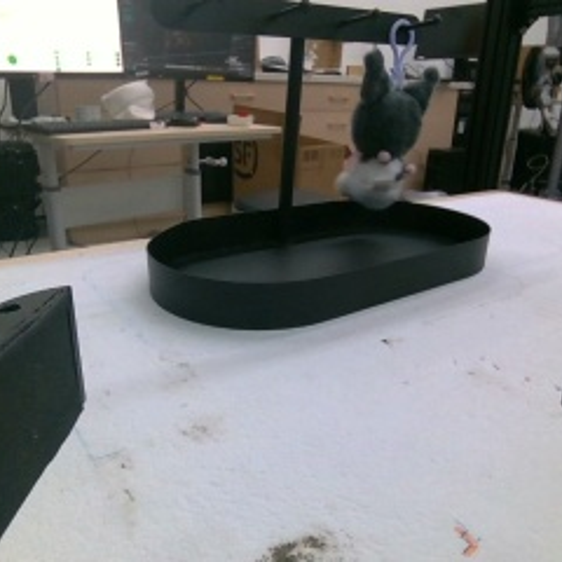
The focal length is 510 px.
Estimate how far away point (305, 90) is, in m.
2.872
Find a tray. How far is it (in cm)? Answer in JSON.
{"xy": [265, 270], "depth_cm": 40.0}
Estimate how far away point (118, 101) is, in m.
1.752
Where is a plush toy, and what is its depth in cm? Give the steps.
Pixel: (387, 120)
Edge pixels: (364, 204), (397, 84)
Apparent size = sqrt((397 - 364)**2 + (204 - 84)**2) = 124 px
True size ~ 10.6 cm
Distance = focal length * true size / apparent size = 510 * 10.6 / 124 = 43.6 cm
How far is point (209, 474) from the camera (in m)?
0.192
